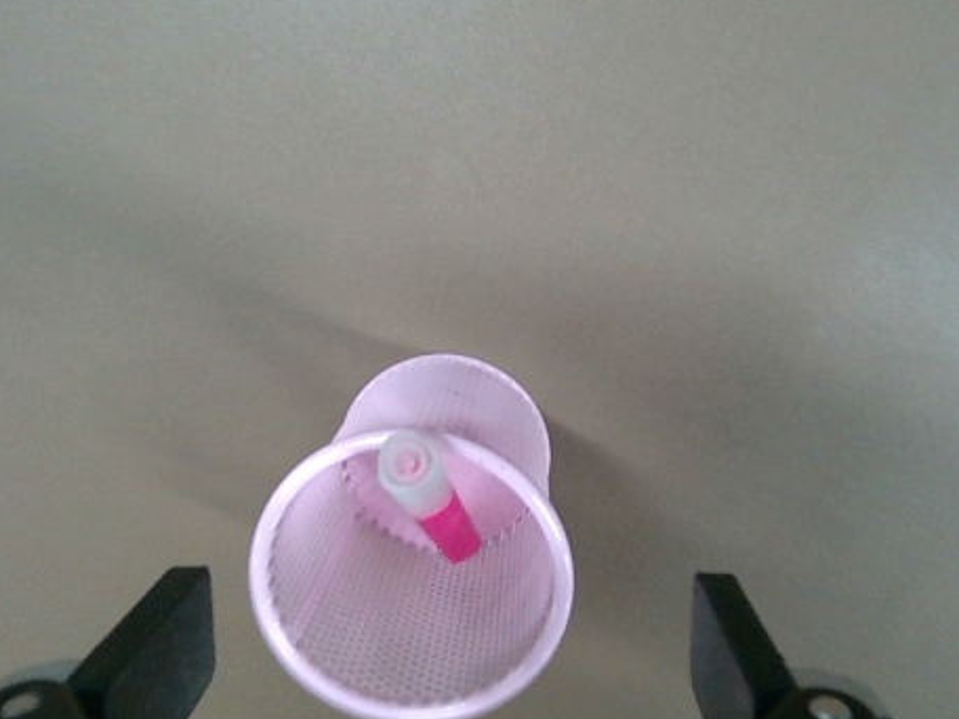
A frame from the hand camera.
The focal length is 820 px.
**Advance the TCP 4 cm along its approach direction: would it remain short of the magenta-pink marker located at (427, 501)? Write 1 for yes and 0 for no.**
1

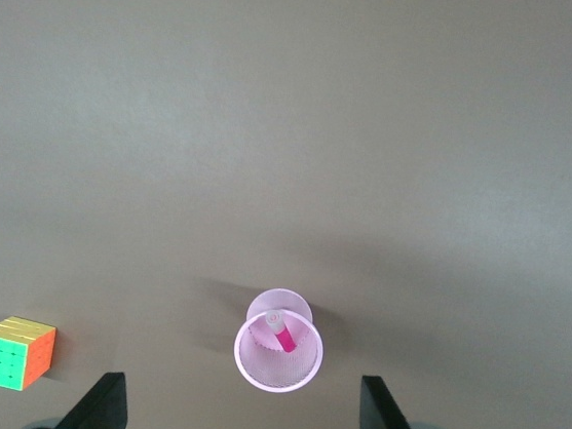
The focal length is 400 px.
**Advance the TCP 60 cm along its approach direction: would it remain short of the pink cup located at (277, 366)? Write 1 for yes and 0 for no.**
0

